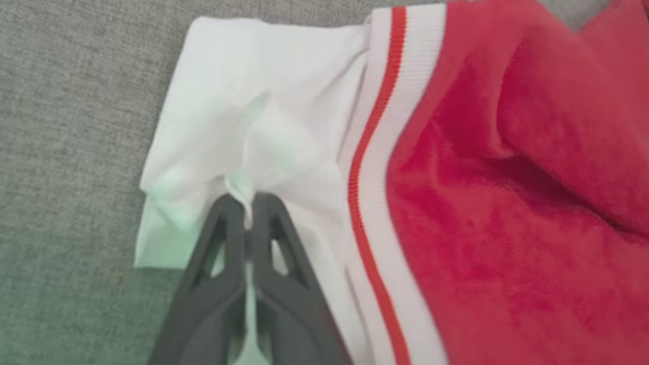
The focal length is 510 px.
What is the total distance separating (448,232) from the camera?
15.0 centimetres

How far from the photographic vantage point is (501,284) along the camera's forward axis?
0.15 metres

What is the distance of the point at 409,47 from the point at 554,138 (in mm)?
51

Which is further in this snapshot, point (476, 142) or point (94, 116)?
point (476, 142)

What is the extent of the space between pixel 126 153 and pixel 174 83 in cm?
2.1

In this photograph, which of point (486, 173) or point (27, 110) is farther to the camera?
point (486, 173)

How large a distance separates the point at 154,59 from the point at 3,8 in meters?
0.04

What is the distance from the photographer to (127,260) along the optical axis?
112mm

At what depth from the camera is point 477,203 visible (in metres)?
0.16

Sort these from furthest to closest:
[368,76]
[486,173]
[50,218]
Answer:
[486,173]
[368,76]
[50,218]

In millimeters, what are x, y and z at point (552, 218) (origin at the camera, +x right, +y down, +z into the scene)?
(71, 11, 168)

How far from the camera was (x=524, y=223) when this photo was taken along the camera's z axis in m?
0.16

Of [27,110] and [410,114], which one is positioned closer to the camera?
[27,110]

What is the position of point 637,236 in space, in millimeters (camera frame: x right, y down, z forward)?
(101, 17, 177)

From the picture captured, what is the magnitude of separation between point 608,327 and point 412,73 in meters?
0.09

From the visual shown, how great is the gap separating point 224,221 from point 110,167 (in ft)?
0.14

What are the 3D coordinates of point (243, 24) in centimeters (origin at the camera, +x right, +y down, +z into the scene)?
(-2.0, -4.1, 12.6)

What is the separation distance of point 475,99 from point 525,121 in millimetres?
17

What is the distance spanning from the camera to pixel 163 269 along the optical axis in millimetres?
115

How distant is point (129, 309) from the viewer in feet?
0.36

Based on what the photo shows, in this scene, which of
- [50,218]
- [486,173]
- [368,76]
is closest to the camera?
[50,218]

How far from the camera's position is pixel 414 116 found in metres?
0.14

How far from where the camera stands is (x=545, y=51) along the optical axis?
0.448 feet
